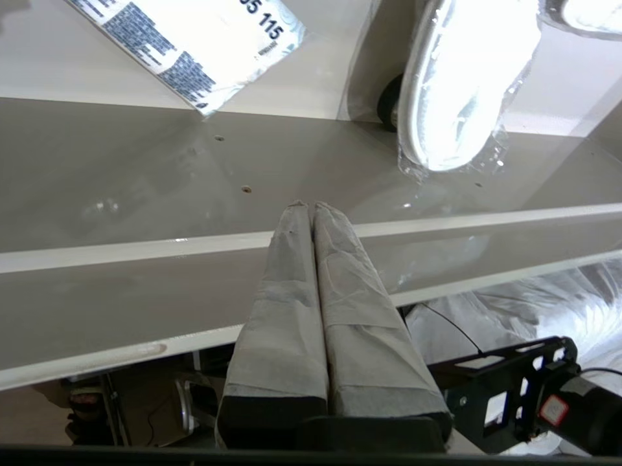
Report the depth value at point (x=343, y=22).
Approx. 0.370 m
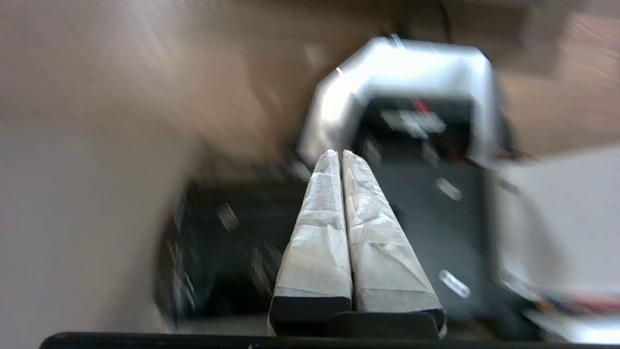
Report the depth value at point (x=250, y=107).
Approx. 0.877 m
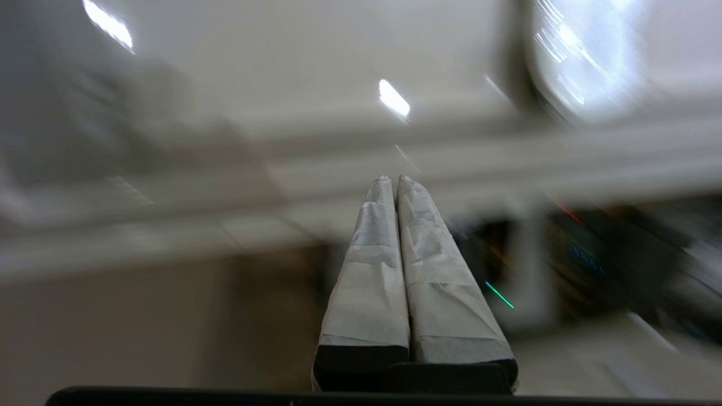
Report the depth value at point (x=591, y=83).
Approx. 0.448 m
